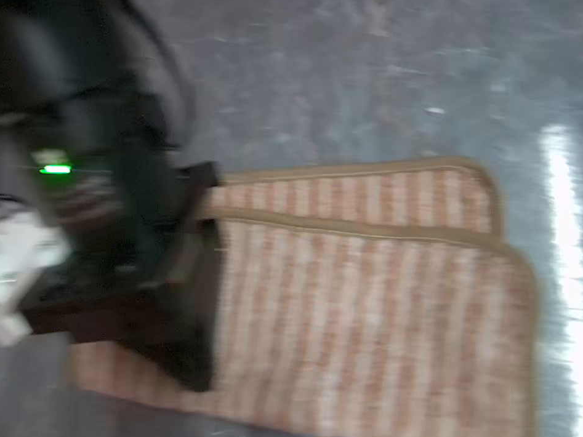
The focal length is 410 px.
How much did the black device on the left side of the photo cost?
The photo doesn't show its price, so I can't tell.
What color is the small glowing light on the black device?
Bright green
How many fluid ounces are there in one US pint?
There are 16 US fluid ounces in one US pint.
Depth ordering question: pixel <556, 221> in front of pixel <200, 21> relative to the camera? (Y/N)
Y
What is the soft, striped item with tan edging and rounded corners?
A folded cloth
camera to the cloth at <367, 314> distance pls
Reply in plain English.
The camera is 0.220 metres from the cloth at <367, 314>.
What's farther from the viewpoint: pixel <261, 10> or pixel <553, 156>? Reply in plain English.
Farther: pixel <261, 10>
